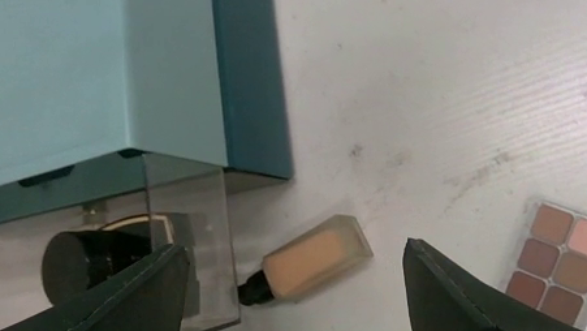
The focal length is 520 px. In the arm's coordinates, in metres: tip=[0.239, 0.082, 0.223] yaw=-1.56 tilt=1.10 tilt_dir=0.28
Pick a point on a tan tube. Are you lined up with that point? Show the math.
Tan tube: at (310, 259)
Where the gripper would land if lowered vertically: (452, 259)
Gap right in the picture: about -0.085 m
Gap up in the picture: about 0.001 m
Picture right, in the arm's axes = (cos(yaw), sin(yaw)) = (cos(-1.56), sin(-1.56)) = (0.011, -1.000)
Picture up, in the arm's axes = (-sin(yaw), cos(yaw)) = (1.000, 0.011)
Move = gap right * picture right + gap up * picture up = -0.085 * (0.011, -1.000) + 0.001 * (1.000, 0.011) = (0.000, 0.085) m
Goal = tip + move = (0.239, 0.082) + (0.000, 0.085) = (0.239, 0.167) m
Distance to move = sqrt(0.000^2 + 0.085^2) = 0.085 m
Lined up (within 0.02 m)? 0.085 >= 0.02, so no
